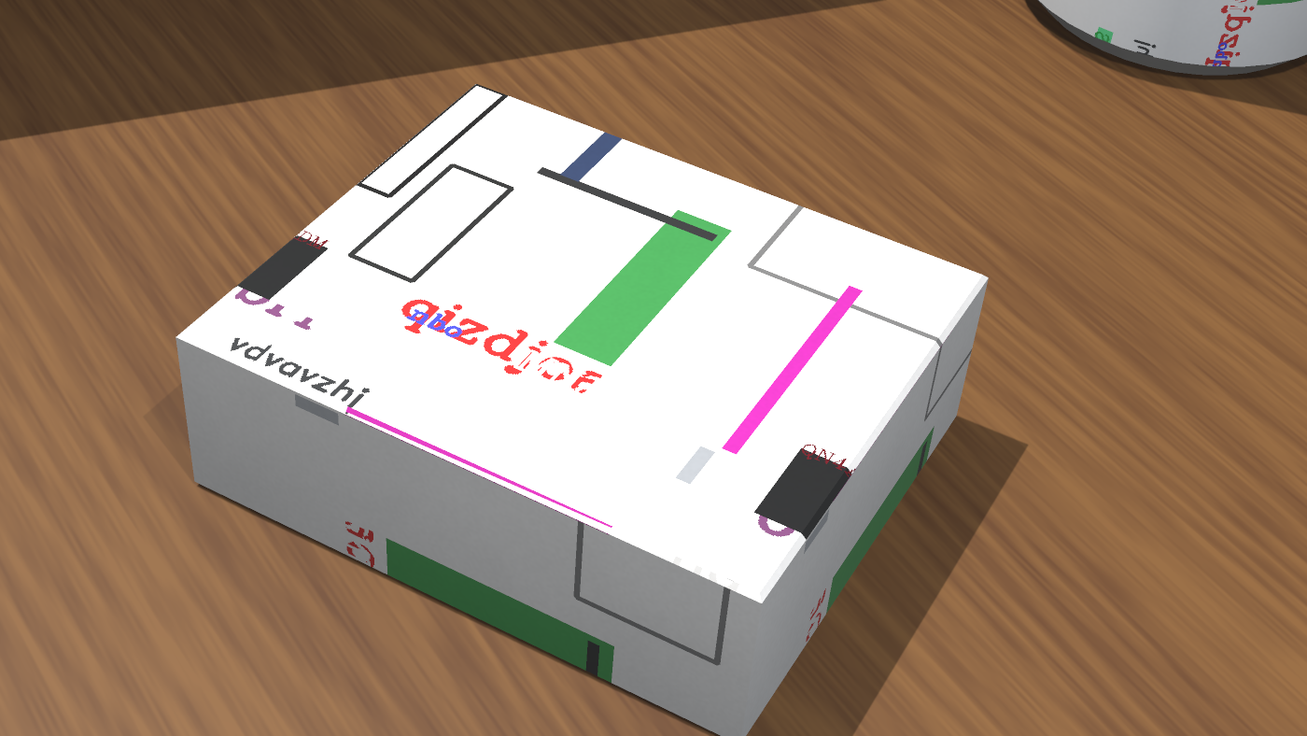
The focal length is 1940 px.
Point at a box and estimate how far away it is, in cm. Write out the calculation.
Location: (586, 397)
Edge pixels: (295, 236), (886, 522)
Size in the image = √((886 - 295)² + (522 - 236)²) = 657 px
Actual size ≈ 9.8 cm
Depth = focal length · actual size / size in the image = 1940 · 9.8 / 657 = 28.9 cm
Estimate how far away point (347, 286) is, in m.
0.284
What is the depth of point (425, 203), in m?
0.300
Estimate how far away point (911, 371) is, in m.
0.278
